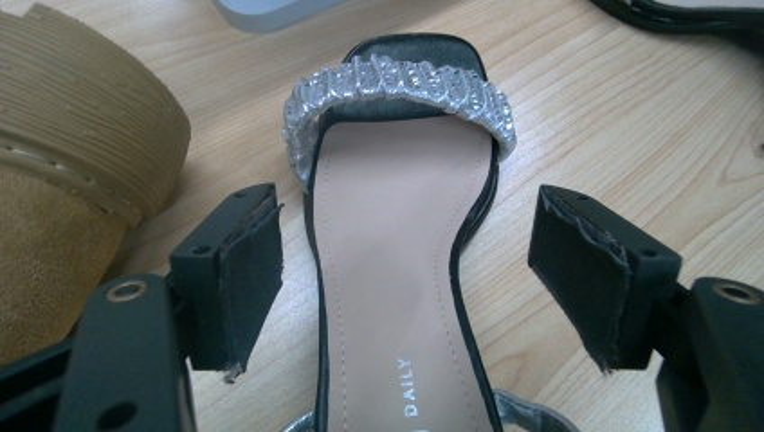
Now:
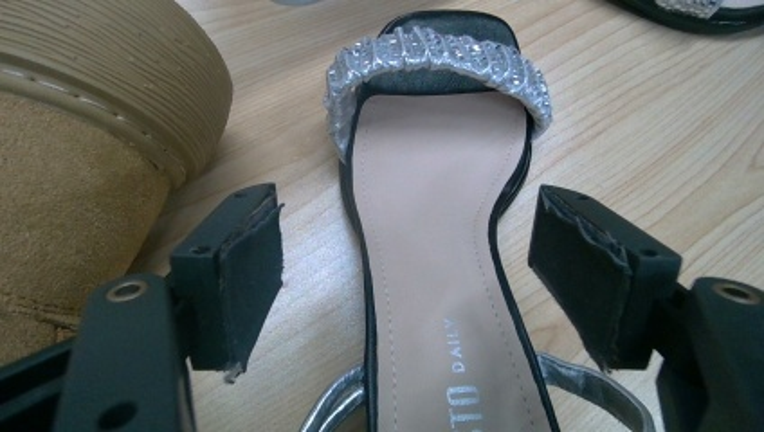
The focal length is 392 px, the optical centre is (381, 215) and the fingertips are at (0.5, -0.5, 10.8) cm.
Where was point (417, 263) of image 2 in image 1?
[374, 298]
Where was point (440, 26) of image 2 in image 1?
[403, 50]
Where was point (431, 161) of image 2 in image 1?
[394, 188]
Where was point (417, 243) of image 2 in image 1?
[375, 277]
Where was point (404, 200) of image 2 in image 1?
[365, 231]
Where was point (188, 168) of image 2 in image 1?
[142, 208]
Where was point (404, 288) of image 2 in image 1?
[359, 327]
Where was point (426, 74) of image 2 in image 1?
[384, 102]
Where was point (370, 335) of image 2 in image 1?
[322, 378]
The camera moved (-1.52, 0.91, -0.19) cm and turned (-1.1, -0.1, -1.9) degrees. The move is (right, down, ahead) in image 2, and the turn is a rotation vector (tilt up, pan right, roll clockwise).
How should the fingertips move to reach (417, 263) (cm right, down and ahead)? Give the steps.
In image 1: (374, 298)
Lens distortion: small
Without the rotation = (374, 298) rotated by (1.1, 0.1, 1.9) degrees = (372, 290)
Parallax in x = 372 − 417 = -45 px
Pixels from centre = 372 − 381 = -9 px
Depth = (focal length × move right − pixels from centre × move ahead) ÷ parallax = (392 × (-1.52) − (-9) × (-0.19)) ÷ (-45) = (-595.84 − 1.71) ÷ (-45) = -597.55 ÷ (-45) = 13.3 cm
Right of the camera = (x − centre x) × depth ÷ focal length = (417 − 381) × 13.3 ÷ 392 = 1.2 cm
Down from the camera = (y − centre y) × depth ÷ focal length = (263 − 215) × 13.3 ÷ 392 = 1.6 cm
From the fingertips = (right, down, depth) − fingertips = (1.2, 1.6, 13.3) − (0.5, -0.5, 10.8) = (0.7, 2.1, 2.5) cm
If I closed now, would that point be between the fingertips? no
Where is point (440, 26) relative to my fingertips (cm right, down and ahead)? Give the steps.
In image 1: (403, 50)
Lens distortion: small
Without the rotation = (403, 50) rotated by (1.1, 0.1, 1.9) degrees = (410, 42)
Parallax in x = 410 − 440 = -30 px
Pixels from centre = 410 − 381 = 29 px
Depth = (focal length × move right − pixels from centre × move ahead) ÷ parallax = (392 × (-1.52) − 29 × (-0.19)) ÷ (-30) = (-595.84 − (-5.51)) ÷ (-30) = -590.33 ÷ (-30) = 19.7 cm
Right of the camera = (x − centre x) × depth ÷ focal length = (440 − 381) × 19.7 ÷ 392 = 3.0 cm
Down from the camera = (y − centre y) × depth ÷ focal length = (26 − 215) × 19.7 ÷ 392 = -9.5 cm
From the fingertips = (right, down, depth) − fingertips = (3.0, -9.5, 19.7) − (0.5, -0.5, 10.8) = (2.5, -9.0, 8.9) cm
If I closed now, would that point be between the fingertips? no
